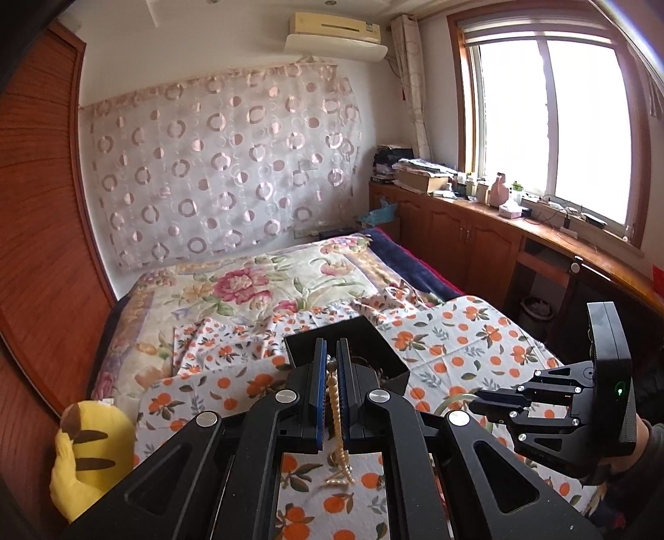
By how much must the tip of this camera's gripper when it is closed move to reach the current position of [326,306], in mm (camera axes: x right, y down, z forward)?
(-19, 54, 835)

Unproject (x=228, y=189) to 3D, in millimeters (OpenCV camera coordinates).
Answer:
(-806, -732, 1794)

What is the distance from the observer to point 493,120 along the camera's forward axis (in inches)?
54.03

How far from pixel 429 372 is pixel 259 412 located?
340mm

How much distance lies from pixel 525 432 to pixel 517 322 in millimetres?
1637

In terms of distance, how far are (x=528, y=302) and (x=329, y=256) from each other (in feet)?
4.460

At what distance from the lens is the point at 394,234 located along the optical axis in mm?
2005

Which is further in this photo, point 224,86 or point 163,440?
point 224,86

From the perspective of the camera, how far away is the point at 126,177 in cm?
136.3

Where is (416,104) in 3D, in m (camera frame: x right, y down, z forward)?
(0.723, -1.510, 1.701)

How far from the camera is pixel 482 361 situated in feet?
1.152

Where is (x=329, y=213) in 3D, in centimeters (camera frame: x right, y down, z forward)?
(-2.2, -61.3, 220.7)

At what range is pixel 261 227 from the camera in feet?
6.736

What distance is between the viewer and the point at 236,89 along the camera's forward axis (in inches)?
56.63

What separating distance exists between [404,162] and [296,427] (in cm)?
203.3

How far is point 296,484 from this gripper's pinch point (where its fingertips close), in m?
0.209

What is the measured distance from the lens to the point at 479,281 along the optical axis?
4.647 feet

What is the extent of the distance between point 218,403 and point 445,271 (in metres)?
1.687

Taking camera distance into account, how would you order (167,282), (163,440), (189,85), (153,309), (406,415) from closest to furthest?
(406,415) → (163,440) → (153,309) → (167,282) → (189,85)

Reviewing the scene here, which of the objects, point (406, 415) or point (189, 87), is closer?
point (406, 415)

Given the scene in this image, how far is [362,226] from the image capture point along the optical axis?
78.50 inches

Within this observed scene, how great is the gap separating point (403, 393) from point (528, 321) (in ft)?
4.858

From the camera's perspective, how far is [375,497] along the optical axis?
0.648 ft

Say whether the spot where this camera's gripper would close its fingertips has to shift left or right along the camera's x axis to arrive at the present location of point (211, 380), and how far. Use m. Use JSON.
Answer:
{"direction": "left", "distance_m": 0.186}

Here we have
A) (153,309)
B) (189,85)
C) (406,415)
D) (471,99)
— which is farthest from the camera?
(471,99)

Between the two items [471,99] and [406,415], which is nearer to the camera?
[406,415]

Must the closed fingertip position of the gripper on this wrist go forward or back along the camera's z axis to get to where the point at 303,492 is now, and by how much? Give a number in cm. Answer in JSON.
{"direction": "forward", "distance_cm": 7.7}
